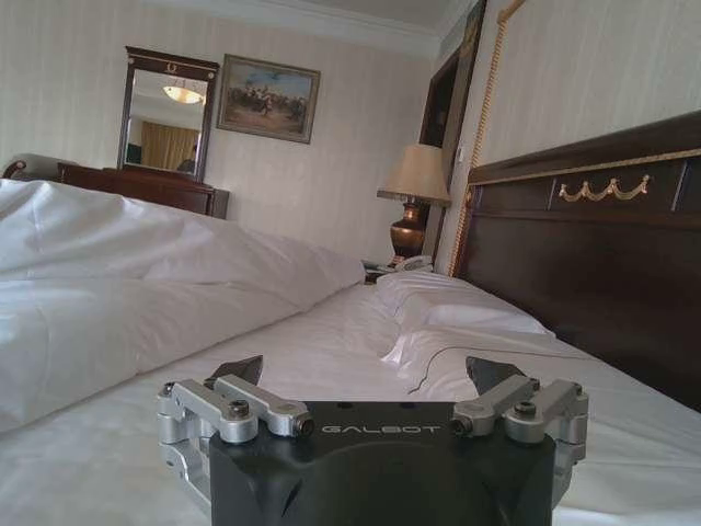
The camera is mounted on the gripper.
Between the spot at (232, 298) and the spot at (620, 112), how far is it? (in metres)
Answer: 1.103m
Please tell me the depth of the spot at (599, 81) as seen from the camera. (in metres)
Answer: 1.241m
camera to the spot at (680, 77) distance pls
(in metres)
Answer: 0.949m
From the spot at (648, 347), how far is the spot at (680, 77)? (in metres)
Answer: 0.607m
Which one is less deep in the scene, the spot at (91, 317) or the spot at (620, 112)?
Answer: the spot at (91, 317)
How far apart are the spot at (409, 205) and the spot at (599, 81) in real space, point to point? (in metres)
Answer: 1.329m
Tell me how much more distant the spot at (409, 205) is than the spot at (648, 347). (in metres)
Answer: 1.629m
